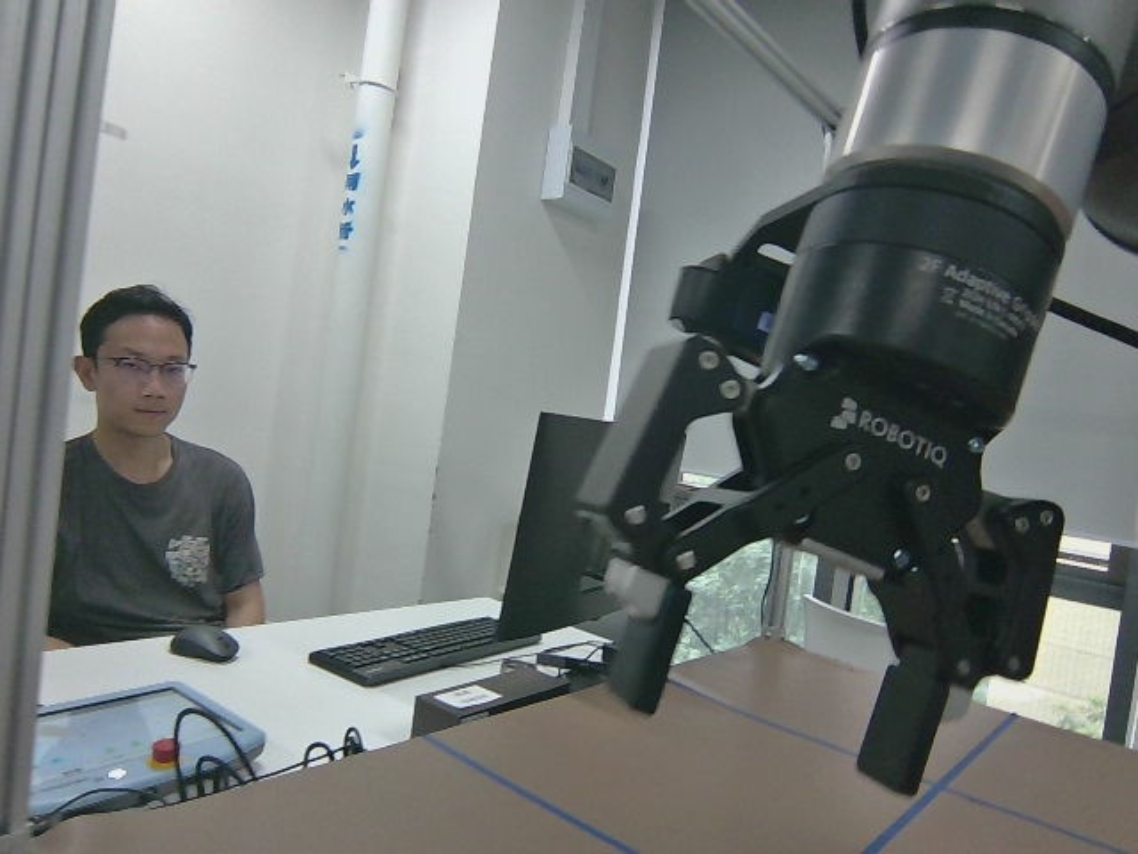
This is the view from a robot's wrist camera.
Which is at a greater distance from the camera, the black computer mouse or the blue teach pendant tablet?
The black computer mouse is more distant.

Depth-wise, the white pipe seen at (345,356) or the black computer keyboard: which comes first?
the black computer keyboard

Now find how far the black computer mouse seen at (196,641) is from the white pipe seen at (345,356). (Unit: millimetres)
Looks like 1528mm.

